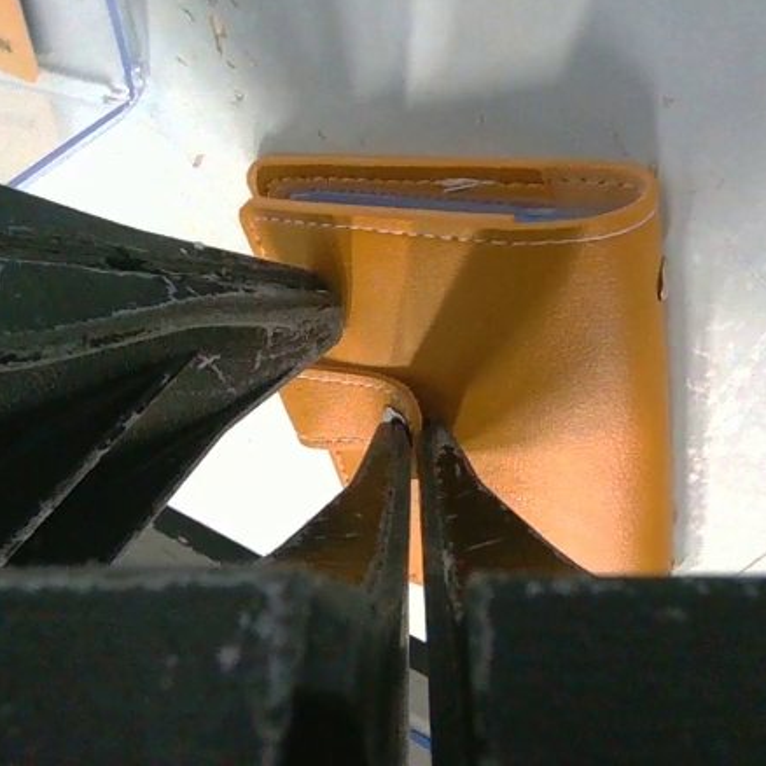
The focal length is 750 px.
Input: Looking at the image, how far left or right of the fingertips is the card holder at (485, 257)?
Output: right by 10mm
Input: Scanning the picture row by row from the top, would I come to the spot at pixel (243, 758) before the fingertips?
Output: no
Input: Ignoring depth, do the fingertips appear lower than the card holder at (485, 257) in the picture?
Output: yes
